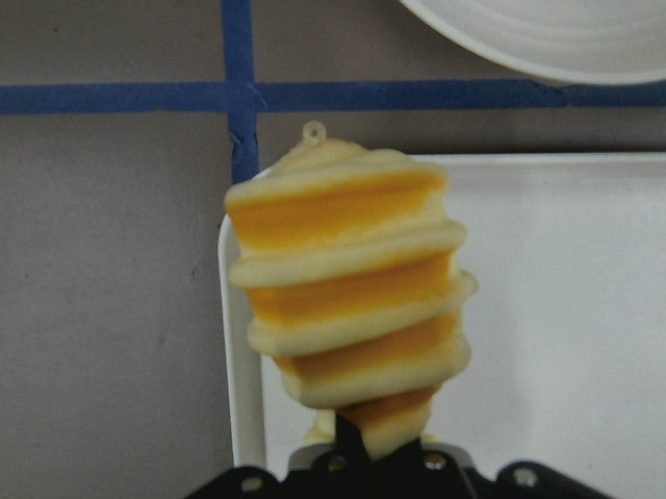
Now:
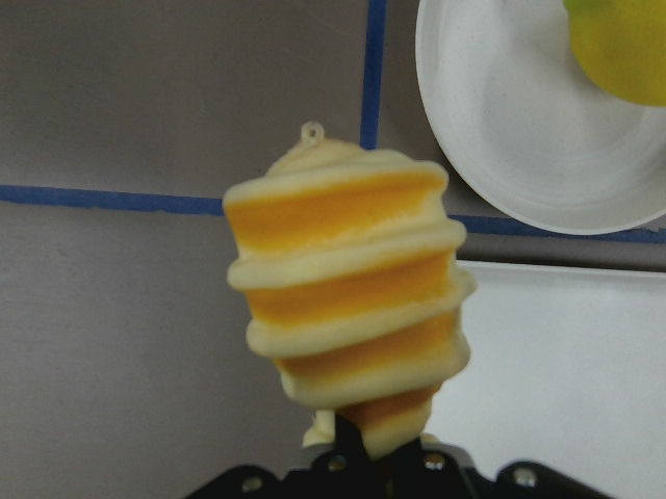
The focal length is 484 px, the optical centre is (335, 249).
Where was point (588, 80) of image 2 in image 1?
out of view
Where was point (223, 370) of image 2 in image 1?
[64, 358]
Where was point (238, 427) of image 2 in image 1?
[104, 439]
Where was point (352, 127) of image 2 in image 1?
out of view
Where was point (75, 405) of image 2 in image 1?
out of view
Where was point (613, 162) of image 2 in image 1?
out of view
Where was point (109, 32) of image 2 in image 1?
out of view
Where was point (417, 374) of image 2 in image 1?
moved
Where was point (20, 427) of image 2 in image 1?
out of view
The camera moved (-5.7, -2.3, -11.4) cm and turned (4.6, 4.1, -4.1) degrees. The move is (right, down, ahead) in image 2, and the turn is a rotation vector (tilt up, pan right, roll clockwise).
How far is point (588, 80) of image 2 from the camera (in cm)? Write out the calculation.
Same point in image 1: out of view, so can't triangulate
Depth by eye: about 27.2 cm
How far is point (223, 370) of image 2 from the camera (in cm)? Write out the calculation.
Same point in image 1: (64, 358)
Lens distortion: small
Without the rotation = (64, 358) rotated by (-4.6, -4.1, 4.1) degrees = (1, 383)
Shift in x = 1 - 223 = -222 px
Pixels from centre = 1 - 335 = -334 px
Depth = (focal length * move right - pixels from centre * move ahead) / shift = (484 * (-5.7) - (-334) * (-11.4)) / (-222) = (-2758.8 - 3807.6) / (-222) = -6566.4 / (-222) = 29.6 cm
